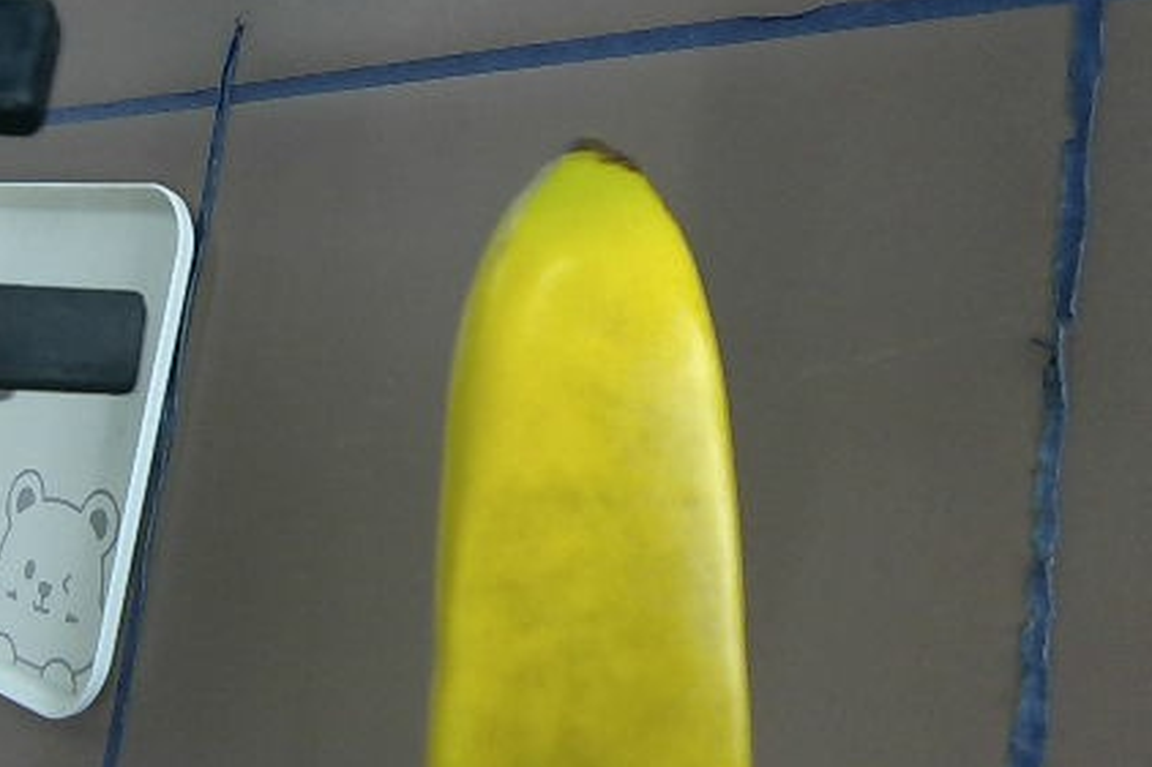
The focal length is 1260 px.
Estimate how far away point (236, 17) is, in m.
0.64
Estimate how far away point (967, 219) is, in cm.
39.0
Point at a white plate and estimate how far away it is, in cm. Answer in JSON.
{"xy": [25, 500], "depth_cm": 67.7}
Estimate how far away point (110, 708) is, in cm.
60.3
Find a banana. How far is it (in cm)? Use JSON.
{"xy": [591, 711], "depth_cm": 11.4}
